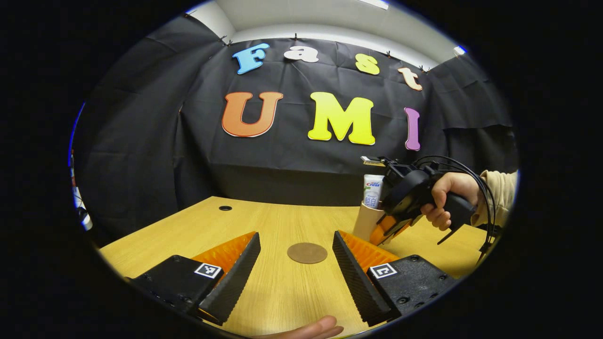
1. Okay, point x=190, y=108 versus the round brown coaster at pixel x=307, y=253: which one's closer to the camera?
the round brown coaster at pixel x=307, y=253
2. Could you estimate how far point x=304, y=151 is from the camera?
66.0 cm
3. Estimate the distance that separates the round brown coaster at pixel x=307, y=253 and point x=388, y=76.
123.7 cm
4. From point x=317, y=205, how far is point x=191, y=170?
63.4 cm
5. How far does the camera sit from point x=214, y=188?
63.1 cm
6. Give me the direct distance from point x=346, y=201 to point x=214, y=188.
63.3 cm
